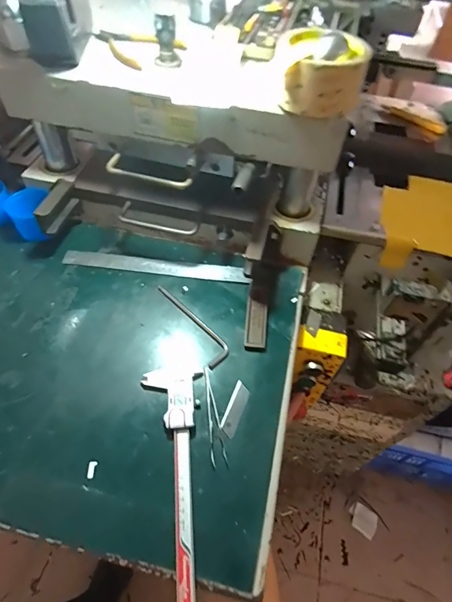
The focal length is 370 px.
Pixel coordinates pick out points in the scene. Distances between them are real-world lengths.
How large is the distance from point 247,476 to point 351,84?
16.28 inches

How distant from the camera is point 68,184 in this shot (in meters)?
0.540

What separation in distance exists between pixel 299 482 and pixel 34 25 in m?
1.307

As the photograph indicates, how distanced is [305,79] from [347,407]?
63.6cm

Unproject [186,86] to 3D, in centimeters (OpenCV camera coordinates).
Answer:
(-7.5, -40.9, 70.4)

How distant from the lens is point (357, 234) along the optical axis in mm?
520

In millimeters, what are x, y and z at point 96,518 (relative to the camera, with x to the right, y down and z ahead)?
(-126, 212, 361)

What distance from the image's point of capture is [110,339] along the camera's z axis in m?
0.477

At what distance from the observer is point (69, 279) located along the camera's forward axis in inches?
20.96

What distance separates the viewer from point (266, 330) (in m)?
0.492

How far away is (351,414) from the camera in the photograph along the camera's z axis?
804 millimetres

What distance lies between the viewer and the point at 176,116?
1.427ft

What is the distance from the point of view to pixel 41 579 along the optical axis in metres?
1.047

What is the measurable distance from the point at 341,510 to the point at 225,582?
3.362ft

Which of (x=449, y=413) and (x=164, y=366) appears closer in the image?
(x=164, y=366)

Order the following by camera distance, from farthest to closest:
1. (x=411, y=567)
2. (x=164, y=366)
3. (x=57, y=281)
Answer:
(x=411, y=567) > (x=57, y=281) > (x=164, y=366)

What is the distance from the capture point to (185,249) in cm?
57.3

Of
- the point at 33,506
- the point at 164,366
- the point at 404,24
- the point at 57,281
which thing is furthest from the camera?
the point at 404,24

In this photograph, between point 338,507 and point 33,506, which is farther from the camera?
point 338,507

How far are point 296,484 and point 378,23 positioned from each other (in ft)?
4.092

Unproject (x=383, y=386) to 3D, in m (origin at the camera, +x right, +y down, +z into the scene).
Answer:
(0.292, 0.159, 0.687)

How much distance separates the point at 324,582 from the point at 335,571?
0.045 metres

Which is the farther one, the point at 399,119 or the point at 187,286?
the point at 399,119
